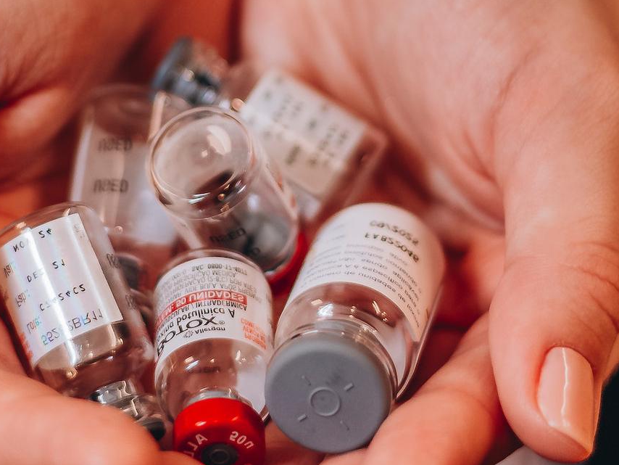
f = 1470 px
1. Width of the rubber stopper near [327, 392] please. A rough figure will do. Tell me briefly.
Close to 2cm.
2. Could a parallel gripper set to 5.4cm close around the empty glass vial near [353, 326]?
Yes.
3. Give me the range from the camera to the rubber stopper near [327, 392]. A rough figure will do. Tell me briefly.
25cm.
